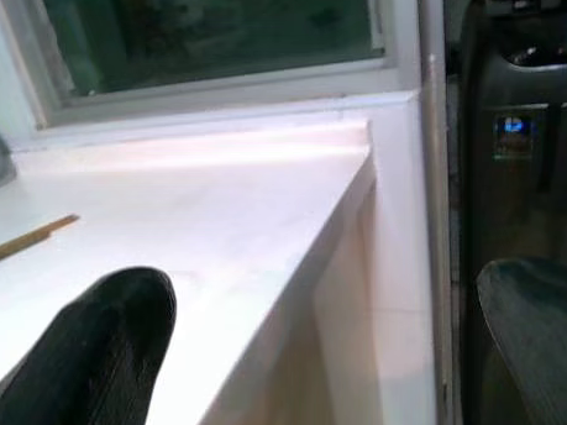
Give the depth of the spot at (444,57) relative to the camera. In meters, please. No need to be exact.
0.61
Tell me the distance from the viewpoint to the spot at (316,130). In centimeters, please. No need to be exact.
58
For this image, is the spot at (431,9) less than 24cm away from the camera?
No.
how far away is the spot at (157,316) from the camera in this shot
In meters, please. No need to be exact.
0.09
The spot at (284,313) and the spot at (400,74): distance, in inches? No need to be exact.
13
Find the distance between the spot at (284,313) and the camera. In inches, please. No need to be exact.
13
